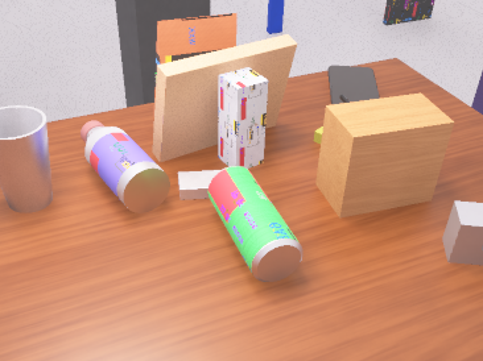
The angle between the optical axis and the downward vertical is 55 degrees.
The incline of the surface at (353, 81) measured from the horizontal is 0 degrees.
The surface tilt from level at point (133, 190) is 90 degrees.
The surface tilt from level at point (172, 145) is 77 degrees.
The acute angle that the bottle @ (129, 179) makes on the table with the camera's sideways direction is 56 degrees.
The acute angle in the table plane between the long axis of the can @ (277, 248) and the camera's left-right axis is 69 degrees.
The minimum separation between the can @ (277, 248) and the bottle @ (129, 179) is 4.3 cm.
